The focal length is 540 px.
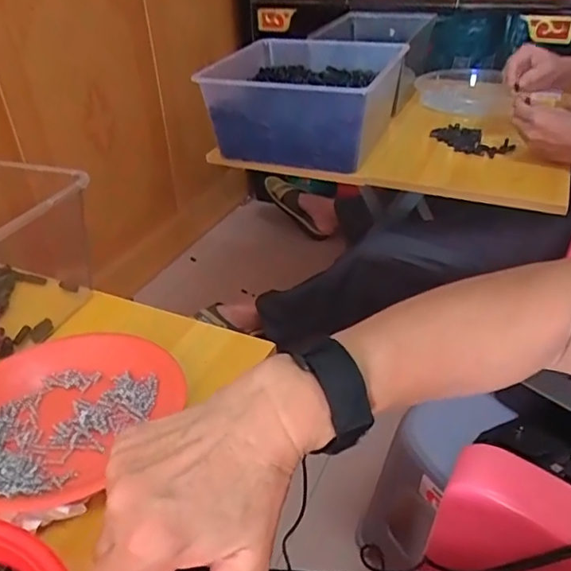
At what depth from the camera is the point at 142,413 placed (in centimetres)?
47.4

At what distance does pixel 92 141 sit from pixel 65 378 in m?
0.964

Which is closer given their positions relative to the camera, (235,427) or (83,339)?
(235,427)

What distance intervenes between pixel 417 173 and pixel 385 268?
0.709 ft

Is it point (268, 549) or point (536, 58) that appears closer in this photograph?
point (268, 549)

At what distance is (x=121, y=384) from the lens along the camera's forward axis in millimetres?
504

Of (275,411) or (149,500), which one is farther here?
(275,411)

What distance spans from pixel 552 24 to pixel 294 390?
1.482m

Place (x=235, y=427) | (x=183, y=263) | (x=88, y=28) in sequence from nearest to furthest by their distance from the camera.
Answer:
(x=235, y=427) → (x=88, y=28) → (x=183, y=263)

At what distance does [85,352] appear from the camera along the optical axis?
1.711 ft

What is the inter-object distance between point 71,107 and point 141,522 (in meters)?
1.219

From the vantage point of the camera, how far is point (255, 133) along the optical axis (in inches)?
34.78

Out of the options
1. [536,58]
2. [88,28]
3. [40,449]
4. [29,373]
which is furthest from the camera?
[88,28]

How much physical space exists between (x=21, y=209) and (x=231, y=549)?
0.929 metres

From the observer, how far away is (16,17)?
98.2cm

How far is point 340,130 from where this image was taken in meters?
0.849

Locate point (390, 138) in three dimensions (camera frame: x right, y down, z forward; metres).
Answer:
(0.197, -0.275, 1.010)

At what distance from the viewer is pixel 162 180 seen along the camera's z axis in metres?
1.578

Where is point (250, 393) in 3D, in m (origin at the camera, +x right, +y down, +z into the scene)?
(-0.018, 0.055, 0.278)

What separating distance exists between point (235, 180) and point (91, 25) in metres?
0.708

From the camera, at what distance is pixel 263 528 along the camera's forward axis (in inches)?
9.87

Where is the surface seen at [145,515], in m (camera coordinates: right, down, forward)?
(-0.061, 0.101, 0.237)

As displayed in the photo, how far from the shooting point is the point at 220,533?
0.244 metres
